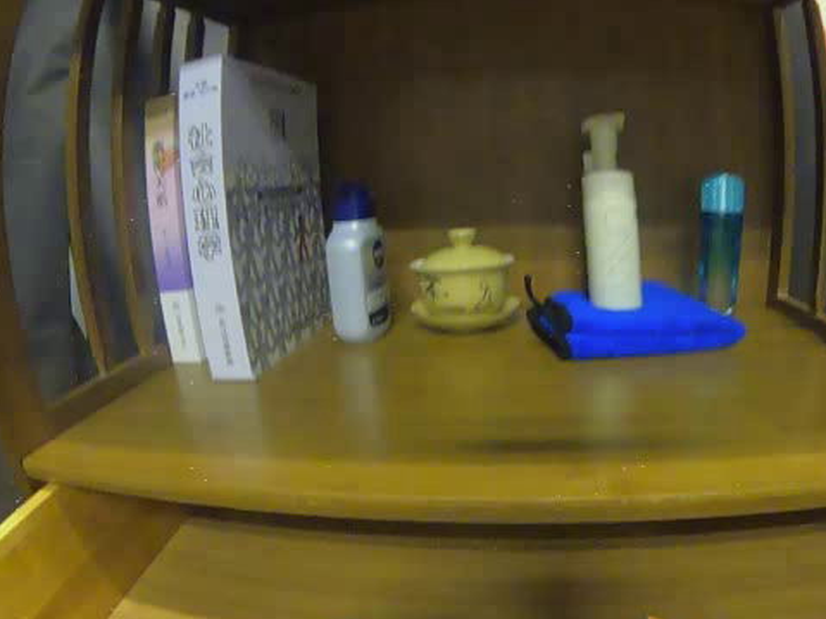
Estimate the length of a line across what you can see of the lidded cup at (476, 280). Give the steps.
Real size ≈ 6.8 cm
Edges: (416, 280), (509, 280)
Size in pixels = 509 − 416 = 93 px
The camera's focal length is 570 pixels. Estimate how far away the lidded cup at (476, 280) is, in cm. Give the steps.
Depth = focal length × real size ÷ size in pixels = 570 × 6.8 ÷ 93 = 41.7 cm
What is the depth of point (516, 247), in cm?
50.4
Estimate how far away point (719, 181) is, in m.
0.38
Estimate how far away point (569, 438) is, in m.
0.26
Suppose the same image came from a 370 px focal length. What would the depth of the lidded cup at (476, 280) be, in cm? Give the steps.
Depth = focal length × real size ÷ size in pixels = 370 × 6.8 ÷ 93 = 27.1 cm
